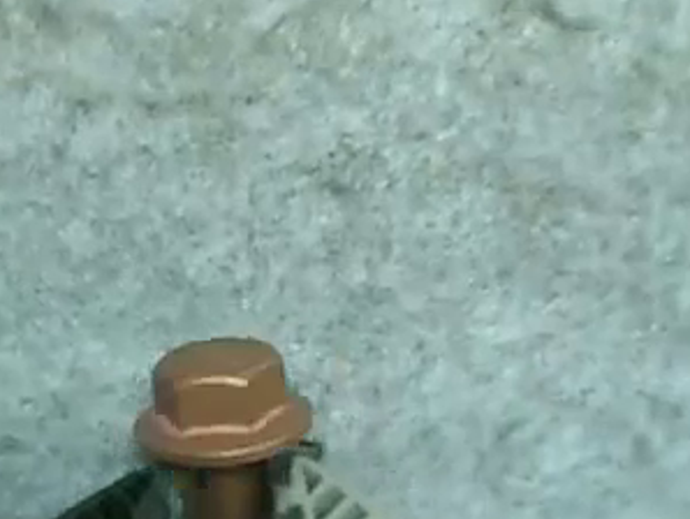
I'd like the distance from the camera to the spot at column 107, row 395. Reply in plain English. Answer: Approximately 12.6 centimetres.
From this vantage point, how far off is the spot at column 1, row 293? Reply in plain English. Answer: It's roughly 12.2 centimetres from the lens.
Straight-line distance, the spot at column 107, row 288 to the spot at column 508, row 251? Reply in plain English. Answer: Around 5.0 centimetres, point to point.
At what distance from the camera does the spot at column 360, row 369 appear? Reply in plain English. Answer: It's about 13.3 centimetres away.
I'd like to know the distance between the spot at column 1, row 293 and the spot at column 434, row 411. Reply in plain English. Answer: My estimate is 5.7 centimetres.
Report the depth value at the spot at column 464, row 195. Reply in plain English. Answer: 13.3 centimetres from the camera.
